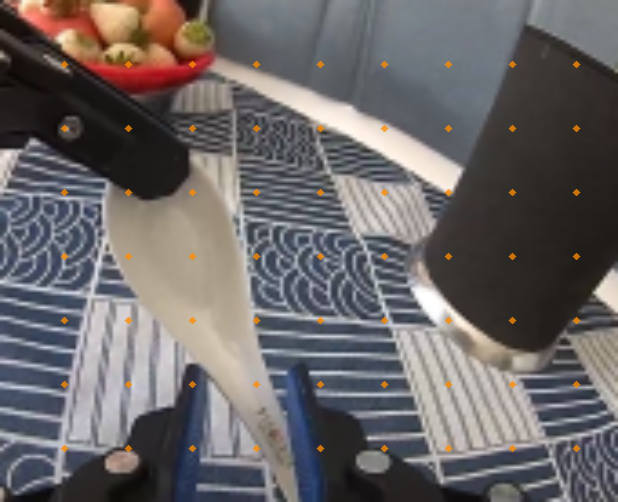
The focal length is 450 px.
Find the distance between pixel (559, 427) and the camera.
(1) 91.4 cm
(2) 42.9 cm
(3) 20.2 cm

3

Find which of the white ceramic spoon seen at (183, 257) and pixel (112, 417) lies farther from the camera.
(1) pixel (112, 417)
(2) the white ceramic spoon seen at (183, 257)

1

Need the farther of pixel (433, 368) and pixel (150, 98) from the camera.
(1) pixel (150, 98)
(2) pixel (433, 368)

1

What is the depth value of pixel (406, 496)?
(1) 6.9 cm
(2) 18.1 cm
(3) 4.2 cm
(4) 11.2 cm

1

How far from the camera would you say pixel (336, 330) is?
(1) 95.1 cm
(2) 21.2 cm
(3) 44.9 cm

2

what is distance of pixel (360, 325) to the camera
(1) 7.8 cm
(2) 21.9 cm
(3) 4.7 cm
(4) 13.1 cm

2

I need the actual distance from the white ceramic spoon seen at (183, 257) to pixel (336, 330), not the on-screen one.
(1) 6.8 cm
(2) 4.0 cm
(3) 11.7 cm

3

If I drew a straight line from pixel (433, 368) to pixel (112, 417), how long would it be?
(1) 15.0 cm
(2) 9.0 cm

1

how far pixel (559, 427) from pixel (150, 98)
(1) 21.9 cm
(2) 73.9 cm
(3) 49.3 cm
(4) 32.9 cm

4

